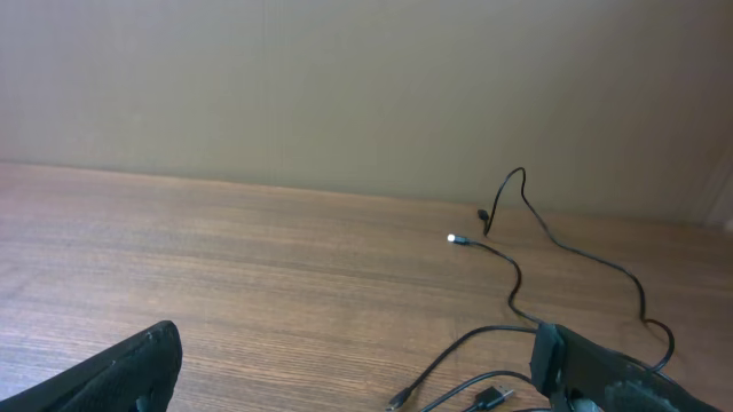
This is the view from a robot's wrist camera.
Question: Sideways, where's the small plug located at [495, 395] compared to the fingertips (cm)?
Answer: right 10.2

Question: vertical gripper-frame offset to the small plug located at [495, 395] (cm)?
Answer: down 18.2

Question: I'd like the distance from the camera to the small plug located at [495, 395]. Answer in cm. Just the number.
Answer: 28.6

